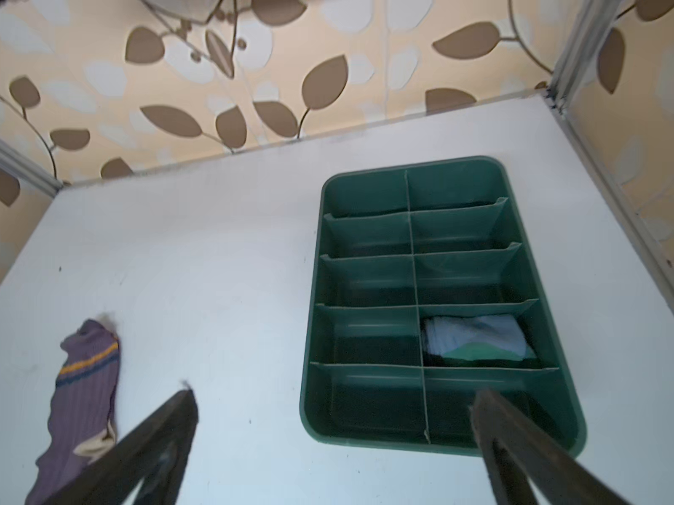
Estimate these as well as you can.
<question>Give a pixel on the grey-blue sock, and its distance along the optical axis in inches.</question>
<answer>475,338, 11 inches</answer>
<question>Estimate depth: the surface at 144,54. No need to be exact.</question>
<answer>Roughly 19 inches.</answer>
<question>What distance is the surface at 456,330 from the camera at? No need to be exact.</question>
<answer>That's 12 inches.</answer>
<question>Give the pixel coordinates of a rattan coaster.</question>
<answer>There isn't a rattan coaster in this view.</answer>
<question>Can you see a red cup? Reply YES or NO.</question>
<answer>NO.</answer>
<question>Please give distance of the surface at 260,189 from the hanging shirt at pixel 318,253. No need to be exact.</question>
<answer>I don't see the hanging shirt anywhere in the frame.</answer>
